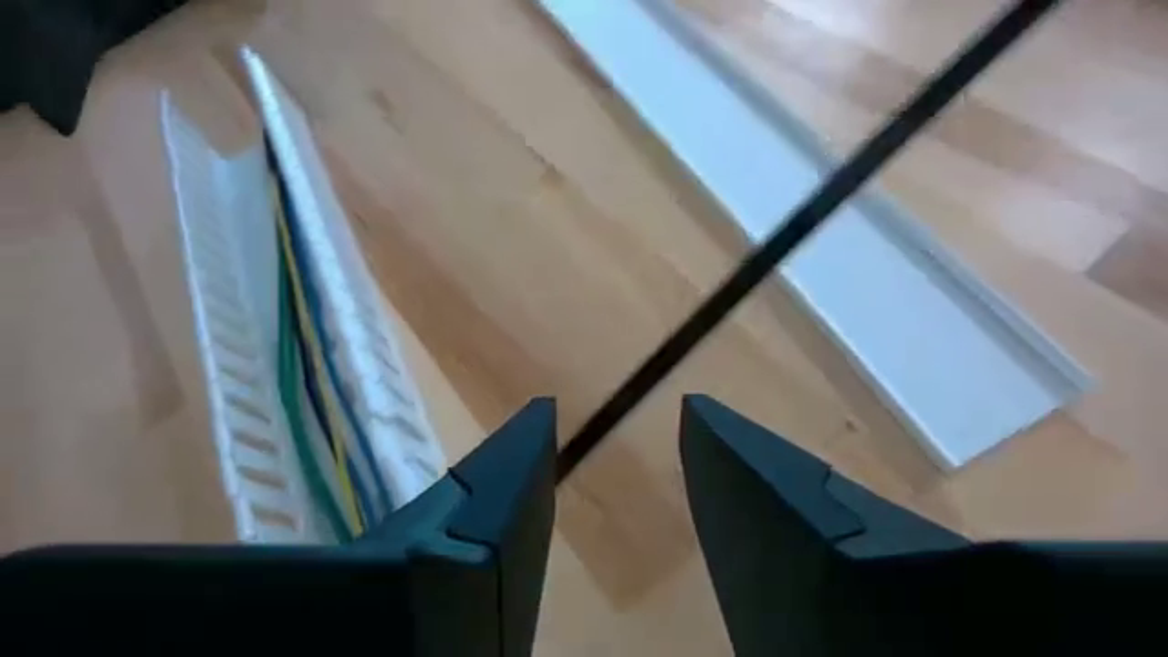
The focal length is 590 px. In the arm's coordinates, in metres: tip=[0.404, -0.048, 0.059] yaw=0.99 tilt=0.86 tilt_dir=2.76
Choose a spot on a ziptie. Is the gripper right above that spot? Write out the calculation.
Ziptie: pixel (823, 201)
Going straight down, the gripper lands at: (678, 517)
Gap right in the image: about 0.063 m
Gap up in the image: about 0.115 m
Image right, in the arm's axes = (cos(yaw), sin(yaw)) = (cos(0.99), sin(0.99)) = (0.549, 0.836)
Image up, in the arm's axes = (-sin(yaw), cos(yaw)) = (-0.836, 0.549)
Move = gap right * image right + gap up * image up = 0.063 * (0.549, 0.836) + 0.115 * (-0.836, 0.549) = (-0.062, 0.116) m
Goal = tip + move = (0.404, -0.048) + (-0.062, 0.116) = (0.342, 0.068) m
Distance to move = sqrt((-0.062)^2 + 0.116^2) = 0.132 m
Lined up (within 0.02 m)? 0.132 >= 0.02, so no
